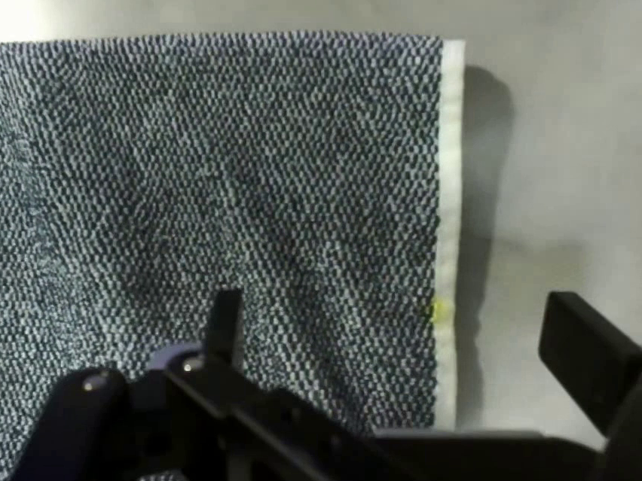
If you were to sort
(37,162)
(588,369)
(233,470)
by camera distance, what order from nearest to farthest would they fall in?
(233,470) < (588,369) < (37,162)

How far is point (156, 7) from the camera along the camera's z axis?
0.24 m

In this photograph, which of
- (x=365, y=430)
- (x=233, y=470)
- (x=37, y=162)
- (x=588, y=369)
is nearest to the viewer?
(x=233, y=470)

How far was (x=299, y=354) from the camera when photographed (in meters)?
0.20

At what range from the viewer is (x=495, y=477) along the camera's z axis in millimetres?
87

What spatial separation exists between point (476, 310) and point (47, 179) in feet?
0.58

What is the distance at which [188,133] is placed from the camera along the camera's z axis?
0.724 feet

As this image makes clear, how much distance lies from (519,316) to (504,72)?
3.74 inches

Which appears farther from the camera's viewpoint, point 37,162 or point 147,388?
point 37,162

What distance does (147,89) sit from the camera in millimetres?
227

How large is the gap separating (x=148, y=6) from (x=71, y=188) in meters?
0.09

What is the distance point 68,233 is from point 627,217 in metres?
0.21

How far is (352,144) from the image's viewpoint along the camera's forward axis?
216 mm

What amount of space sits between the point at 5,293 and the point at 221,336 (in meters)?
0.14

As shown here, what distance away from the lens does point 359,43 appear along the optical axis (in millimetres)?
213

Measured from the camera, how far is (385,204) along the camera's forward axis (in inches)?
8.26

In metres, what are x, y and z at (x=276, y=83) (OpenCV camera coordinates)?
(-0.018, -0.062, 0.220)

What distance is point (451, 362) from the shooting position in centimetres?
20.2

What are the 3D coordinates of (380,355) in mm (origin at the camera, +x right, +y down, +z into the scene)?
(21, 42, 200)

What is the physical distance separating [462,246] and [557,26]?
0.09 metres

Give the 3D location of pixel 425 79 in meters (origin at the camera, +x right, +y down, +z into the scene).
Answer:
(0.038, -0.059, 0.206)

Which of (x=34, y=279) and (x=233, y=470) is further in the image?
(x=34, y=279)

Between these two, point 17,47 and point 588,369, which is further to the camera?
point 17,47
